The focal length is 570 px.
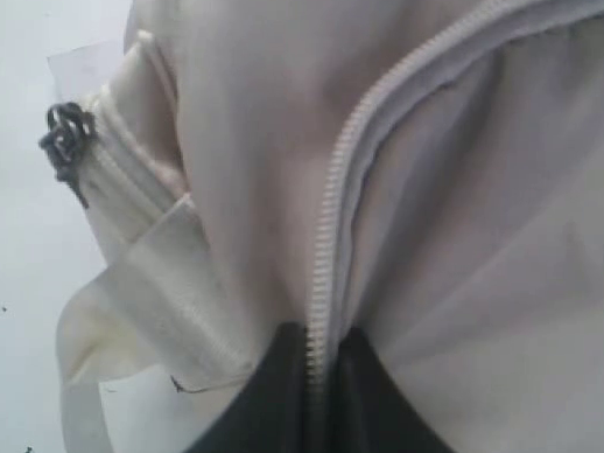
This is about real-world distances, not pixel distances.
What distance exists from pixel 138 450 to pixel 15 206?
12.2 cm

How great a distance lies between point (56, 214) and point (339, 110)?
0.196m

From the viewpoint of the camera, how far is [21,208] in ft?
0.881

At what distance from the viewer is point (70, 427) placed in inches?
9.69

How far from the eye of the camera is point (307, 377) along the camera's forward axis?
97mm

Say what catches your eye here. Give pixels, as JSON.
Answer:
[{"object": "webbing handle", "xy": [173, 313]}, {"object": "bag", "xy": [533, 256]}]

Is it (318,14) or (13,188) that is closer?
(318,14)

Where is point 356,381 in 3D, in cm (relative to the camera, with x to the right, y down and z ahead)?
(0.9, 2.5, 9.2)

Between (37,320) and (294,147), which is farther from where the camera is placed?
(37,320)

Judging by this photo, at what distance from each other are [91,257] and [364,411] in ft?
0.682

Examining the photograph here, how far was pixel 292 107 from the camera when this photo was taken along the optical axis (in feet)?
0.374

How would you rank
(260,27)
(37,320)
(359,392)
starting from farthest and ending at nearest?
1. (37,320)
2. (260,27)
3. (359,392)

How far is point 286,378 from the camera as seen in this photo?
92mm

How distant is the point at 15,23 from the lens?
0.955ft

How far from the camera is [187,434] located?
9.68 inches

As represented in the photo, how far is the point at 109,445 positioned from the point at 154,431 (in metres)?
0.019

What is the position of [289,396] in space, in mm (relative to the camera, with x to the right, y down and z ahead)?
(-2, 26, 87)

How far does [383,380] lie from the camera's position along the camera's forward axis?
94 mm
